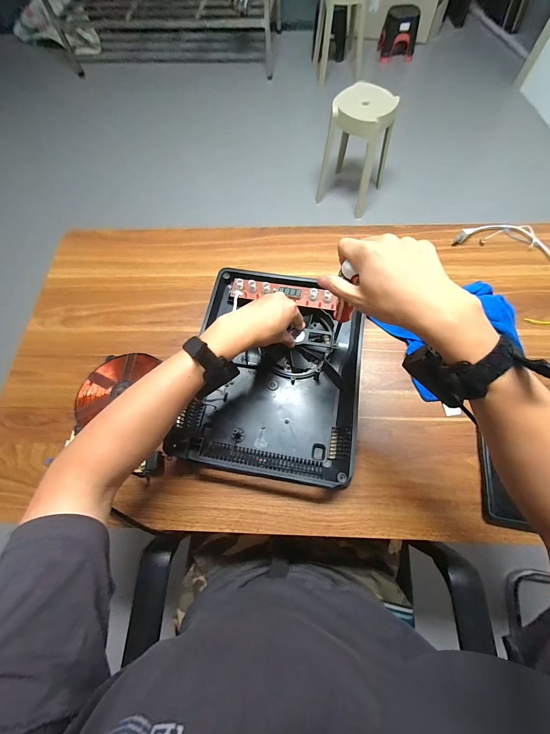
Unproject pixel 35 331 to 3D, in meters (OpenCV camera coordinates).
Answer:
(-0.456, -0.067, 0.562)

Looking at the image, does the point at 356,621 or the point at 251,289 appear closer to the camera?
the point at 356,621

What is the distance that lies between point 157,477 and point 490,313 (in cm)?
57.3

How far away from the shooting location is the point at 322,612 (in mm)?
355

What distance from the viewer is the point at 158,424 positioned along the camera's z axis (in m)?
0.33

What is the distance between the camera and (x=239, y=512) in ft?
1.45

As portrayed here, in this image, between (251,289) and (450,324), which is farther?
(251,289)

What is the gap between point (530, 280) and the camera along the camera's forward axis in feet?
1.87

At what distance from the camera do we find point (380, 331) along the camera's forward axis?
1.776 feet

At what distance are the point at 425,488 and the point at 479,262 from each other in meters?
0.46

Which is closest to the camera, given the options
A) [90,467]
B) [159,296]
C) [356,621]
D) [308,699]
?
[308,699]

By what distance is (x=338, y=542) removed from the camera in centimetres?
53.8

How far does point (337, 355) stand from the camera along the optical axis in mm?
504

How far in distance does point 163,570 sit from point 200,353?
1.295 ft

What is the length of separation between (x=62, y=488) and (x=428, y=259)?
1.338ft

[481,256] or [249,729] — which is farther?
[481,256]

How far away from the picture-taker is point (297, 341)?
495mm

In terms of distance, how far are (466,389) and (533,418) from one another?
0.05m

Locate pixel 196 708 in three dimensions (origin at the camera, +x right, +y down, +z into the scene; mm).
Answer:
(-54, 236, 204)

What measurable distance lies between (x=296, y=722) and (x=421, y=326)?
31.9 centimetres

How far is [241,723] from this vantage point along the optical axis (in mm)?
202

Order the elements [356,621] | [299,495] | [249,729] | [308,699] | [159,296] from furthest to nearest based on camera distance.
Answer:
[159,296] → [299,495] → [356,621] → [308,699] → [249,729]

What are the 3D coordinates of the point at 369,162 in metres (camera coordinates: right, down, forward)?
(0.437, -0.947, 1.365)
